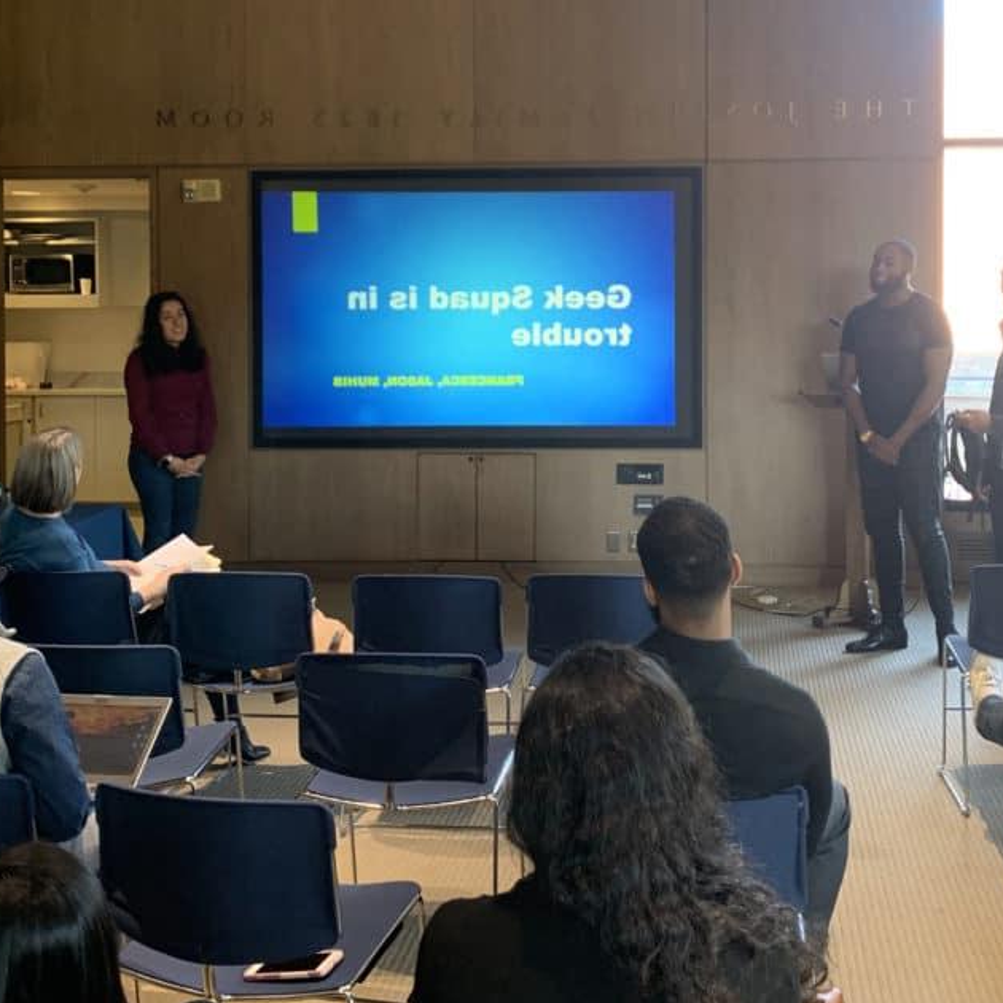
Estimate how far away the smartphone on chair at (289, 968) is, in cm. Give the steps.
Edges: (244, 978), (343, 958)
Real span ≈ 17.5 cm
Apparent span = √((343 − 244)² + (978 − 958)²) = 101 px
Focal length ≈ 1490 px
Distance from the camera = focal length × real span / apparent span = 1490 × 17.5 / 101 = 258.2 cm
